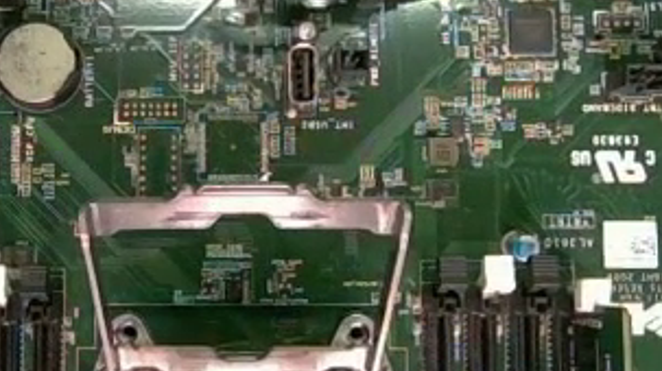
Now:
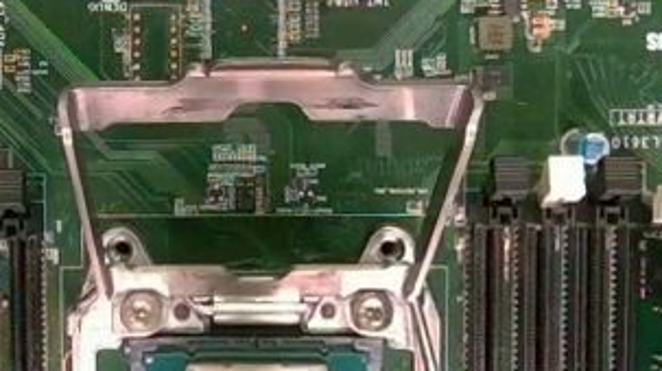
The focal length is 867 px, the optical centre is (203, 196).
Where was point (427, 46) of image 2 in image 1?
[386, 162]
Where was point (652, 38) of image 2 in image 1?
[575, 155]
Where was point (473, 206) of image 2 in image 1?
[426, 297]
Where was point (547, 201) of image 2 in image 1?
[485, 293]
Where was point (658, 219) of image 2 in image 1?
[579, 308]
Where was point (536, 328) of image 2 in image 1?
out of view
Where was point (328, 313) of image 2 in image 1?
out of view
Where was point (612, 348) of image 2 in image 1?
out of view
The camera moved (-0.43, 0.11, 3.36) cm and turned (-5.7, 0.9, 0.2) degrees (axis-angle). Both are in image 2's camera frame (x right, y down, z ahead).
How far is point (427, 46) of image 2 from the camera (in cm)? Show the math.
Match in image 1: (386, 162)
Lens distortion: small
Corrected for the turn = (386, 162) rotated by (5.7, -0.9, -0.2) degrees = (373, 75)
Shift in x = 373 - 427 = -54 px
Pixels from centre = 373 - 203 = 170 px
Depth = (focal length * move right - pixels from centre * move ahead) / shift = (867 * (-0.43) - 170 * 3.36) / (-54) = (-372.81 - 571.2) / (-54) = -944.01 / (-54) = 17.5 cm
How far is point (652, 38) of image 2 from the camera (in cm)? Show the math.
Match in image 1: (575, 155)
Lens distortion: small
Corrected for the turn = (575, 155) rotated by (5.7, -0.9, -0.2) degrees = (562, 67)
Shift in x = 562 - 652 = -90 px
Pixels from centre = 562 - 203 = 359 px
Depth = (focal length * move right - pixels from centre * move ahead) / shift = (867 * (-0.43) - 359 * 3.36) / (-90) = (-372.81 - 1206.24) / (-90) = -1579.05 / (-90) = 17.5 cm
